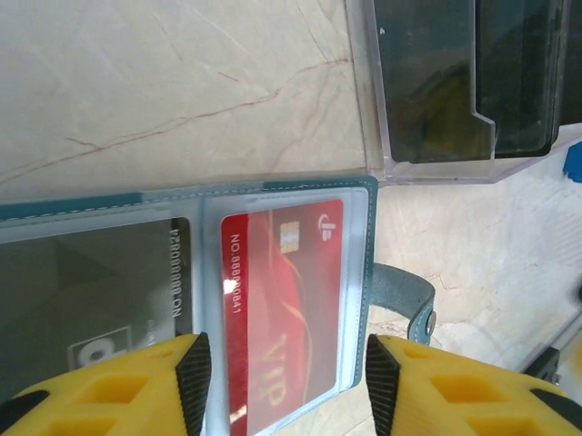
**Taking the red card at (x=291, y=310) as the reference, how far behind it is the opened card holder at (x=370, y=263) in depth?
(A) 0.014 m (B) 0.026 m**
(B)

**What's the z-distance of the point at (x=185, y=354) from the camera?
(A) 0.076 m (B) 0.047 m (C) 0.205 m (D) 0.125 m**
(A)

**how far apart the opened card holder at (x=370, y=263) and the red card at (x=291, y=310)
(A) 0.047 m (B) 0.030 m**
(A)

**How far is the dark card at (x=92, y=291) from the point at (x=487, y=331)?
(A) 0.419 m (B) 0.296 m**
(B)

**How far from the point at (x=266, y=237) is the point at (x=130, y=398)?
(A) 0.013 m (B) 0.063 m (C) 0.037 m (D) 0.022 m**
(B)

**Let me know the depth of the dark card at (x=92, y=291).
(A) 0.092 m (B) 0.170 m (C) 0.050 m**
(A)

